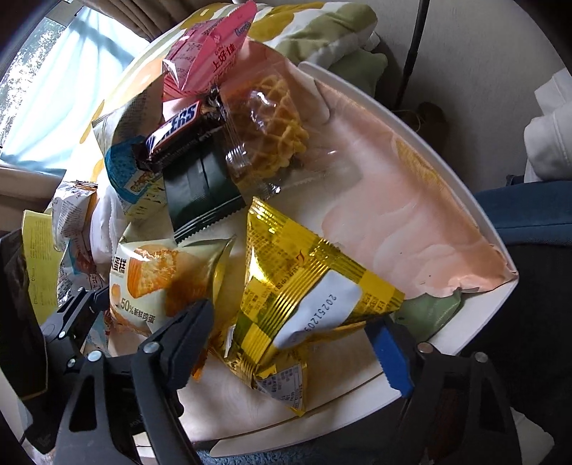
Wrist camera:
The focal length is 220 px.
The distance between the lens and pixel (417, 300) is 4.1 inches.
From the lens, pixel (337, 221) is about 4.9 inches away.
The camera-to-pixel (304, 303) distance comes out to 3.1 inches.
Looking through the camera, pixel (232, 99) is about 4.9 inches away.
